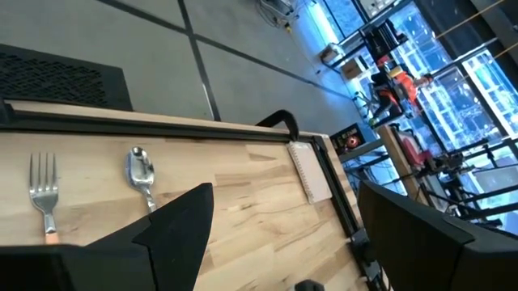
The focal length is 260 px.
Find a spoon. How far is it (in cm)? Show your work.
Location: (139, 168)
Edges: (128, 180), (153, 178)
Span in pixels = √((153 - 128)² + (180 - 178)²) = 25 px
Real span ≈ 3.4 cm
Depth = focal length · real span / span in pixels = 260 · 3.4 / 25 = 35.4 cm
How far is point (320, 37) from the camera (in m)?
5.34
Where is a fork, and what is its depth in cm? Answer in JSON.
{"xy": [42, 188], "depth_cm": 29.6}
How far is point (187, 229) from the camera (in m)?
0.08
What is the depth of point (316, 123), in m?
3.38
